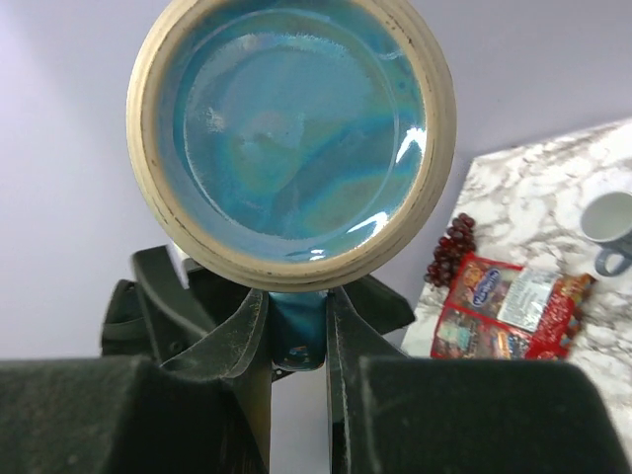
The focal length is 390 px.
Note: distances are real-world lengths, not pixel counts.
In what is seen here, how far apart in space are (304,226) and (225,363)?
4.2 cm

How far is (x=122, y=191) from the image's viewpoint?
66.8 centimetres

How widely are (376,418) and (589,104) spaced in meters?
0.755

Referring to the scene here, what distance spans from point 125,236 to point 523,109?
2.417ft

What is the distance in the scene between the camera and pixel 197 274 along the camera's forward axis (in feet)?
0.834

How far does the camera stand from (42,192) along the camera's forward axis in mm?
630

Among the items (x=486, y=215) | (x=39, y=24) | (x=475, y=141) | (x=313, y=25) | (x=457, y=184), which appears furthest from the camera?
(x=457, y=184)

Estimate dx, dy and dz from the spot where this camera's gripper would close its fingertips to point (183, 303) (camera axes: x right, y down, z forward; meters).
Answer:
(-0.066, 0.015, 0.057)

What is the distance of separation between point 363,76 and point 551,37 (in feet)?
1.885

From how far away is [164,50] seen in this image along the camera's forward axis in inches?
3.62

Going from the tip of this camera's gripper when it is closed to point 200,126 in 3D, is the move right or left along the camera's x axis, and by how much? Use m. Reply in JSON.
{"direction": "left", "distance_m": 0.024}

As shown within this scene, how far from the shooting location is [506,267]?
2.069ft

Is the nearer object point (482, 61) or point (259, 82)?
point (259, 82)

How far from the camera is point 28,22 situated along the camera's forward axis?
0.611 meters

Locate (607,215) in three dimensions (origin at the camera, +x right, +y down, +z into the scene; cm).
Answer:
(35.5, -2.9, 47.1)

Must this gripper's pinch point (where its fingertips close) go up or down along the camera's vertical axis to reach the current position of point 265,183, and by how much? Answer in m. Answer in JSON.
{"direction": "up", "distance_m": 0.034}

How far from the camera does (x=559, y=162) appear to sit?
676mm

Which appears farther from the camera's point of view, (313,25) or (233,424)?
(313,25)

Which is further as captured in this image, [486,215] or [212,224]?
[486,215]

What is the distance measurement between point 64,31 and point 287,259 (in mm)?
747

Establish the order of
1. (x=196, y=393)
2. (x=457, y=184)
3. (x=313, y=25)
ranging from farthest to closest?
(x=457, y=184)
(x=313, y=25)
(x=196, y=393)

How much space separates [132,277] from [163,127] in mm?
657

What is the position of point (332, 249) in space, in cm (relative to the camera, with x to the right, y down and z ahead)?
(0.4, 0.3, 10.0)

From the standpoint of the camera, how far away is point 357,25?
0.310ft

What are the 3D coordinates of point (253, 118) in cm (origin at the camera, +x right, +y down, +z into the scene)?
(-1.7, -3.1, 10.0)

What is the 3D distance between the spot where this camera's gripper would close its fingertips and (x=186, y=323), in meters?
0.080

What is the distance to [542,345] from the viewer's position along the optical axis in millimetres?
525
